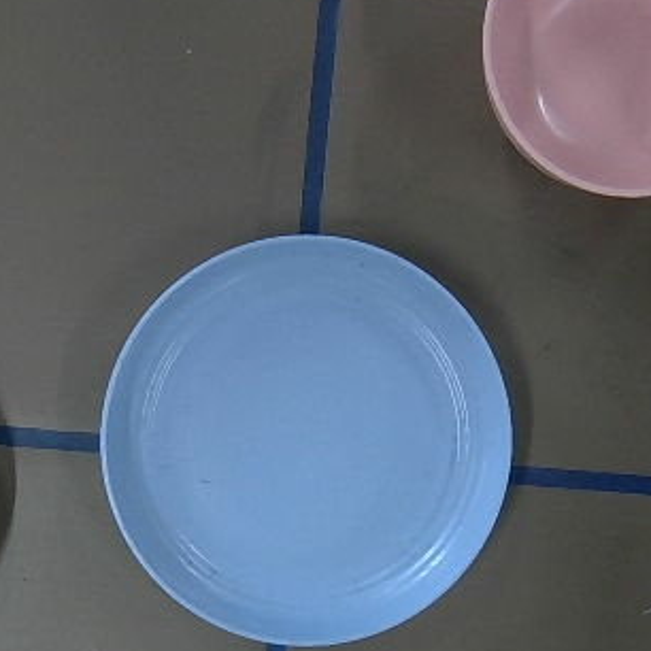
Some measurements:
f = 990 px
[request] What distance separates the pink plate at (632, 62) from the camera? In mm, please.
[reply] The camera is 484 millimetres from the pink plate at (632, 62).
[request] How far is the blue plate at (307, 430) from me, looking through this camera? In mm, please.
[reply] Close to 502 millimetres.
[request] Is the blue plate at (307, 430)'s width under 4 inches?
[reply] Nope
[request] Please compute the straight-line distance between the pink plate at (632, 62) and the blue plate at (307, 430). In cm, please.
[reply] ~24.1 centimetres
